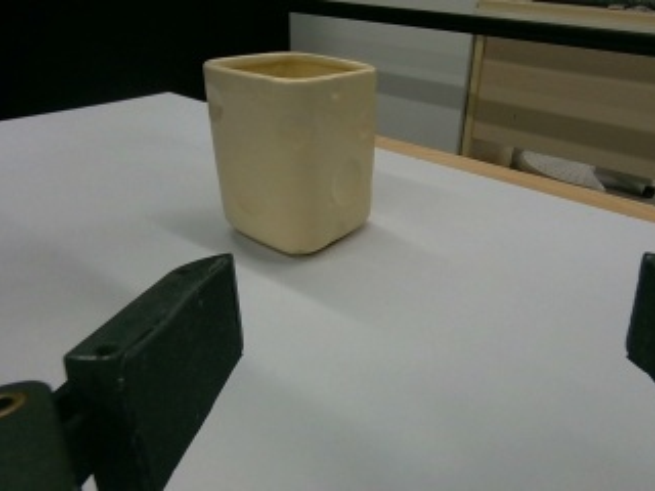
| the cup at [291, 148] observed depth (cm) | 23.8 |
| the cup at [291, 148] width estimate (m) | 0.096 |
